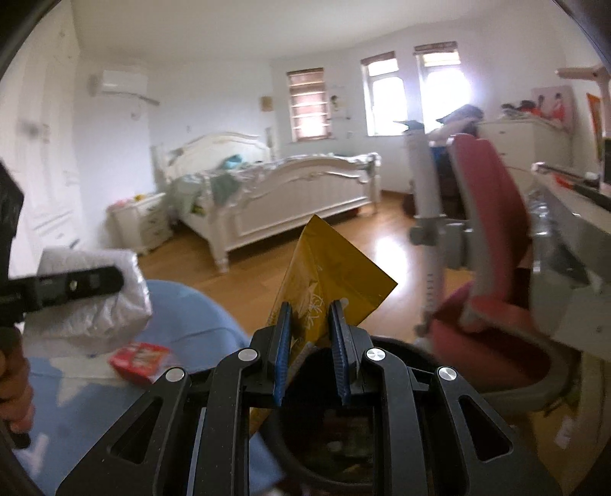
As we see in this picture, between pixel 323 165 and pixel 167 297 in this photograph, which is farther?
pixel 323 165

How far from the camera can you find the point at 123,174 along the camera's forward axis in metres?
2.184

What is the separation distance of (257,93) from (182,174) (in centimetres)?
191.2

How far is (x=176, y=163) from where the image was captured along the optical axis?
285.9cm

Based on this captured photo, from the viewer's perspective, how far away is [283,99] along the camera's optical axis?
11.655 feet

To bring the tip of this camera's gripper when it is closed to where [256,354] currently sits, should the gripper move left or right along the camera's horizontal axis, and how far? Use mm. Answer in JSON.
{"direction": "left", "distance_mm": 19}

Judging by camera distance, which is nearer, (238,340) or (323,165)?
(238,340)

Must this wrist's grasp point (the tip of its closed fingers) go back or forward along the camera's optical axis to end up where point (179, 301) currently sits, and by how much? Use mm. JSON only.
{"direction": "forward", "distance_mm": 223}

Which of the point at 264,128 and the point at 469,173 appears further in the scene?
the point at 264,128

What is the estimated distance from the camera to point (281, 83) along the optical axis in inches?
134.74

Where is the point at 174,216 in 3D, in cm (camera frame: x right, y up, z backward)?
(-171.2, 49.7, -270.7)

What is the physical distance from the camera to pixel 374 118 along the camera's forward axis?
3.291m

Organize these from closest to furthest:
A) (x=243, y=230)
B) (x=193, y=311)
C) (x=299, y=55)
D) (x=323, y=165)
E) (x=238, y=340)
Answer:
(x=238, y=340)
(x=193, y=311)
(x=243, y=230)
(x=323, y=165)
(x=299, y=55)

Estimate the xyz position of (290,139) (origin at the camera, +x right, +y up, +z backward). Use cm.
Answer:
(-27.7, 207.2, -389.2)

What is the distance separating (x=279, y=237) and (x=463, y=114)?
94.83 inches

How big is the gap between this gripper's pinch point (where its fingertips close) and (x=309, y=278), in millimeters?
24

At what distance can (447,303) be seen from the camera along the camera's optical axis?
48.9 centimetres

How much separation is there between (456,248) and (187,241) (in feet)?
8.753

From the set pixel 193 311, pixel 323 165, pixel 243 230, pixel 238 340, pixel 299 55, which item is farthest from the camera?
pixel 299 55

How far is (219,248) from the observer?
158.3 centimetres

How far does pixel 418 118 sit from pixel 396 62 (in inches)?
40.85

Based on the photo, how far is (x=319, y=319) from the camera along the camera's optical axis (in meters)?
0.116

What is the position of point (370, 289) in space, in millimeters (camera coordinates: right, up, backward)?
(40, -21, -144)

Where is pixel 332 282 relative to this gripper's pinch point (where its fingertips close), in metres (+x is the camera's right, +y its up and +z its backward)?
(0.015, 0.020, -0.015)

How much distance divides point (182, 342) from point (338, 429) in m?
0.434

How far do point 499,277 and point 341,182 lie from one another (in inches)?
82.85

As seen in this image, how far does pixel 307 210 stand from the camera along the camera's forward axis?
208.4 cm
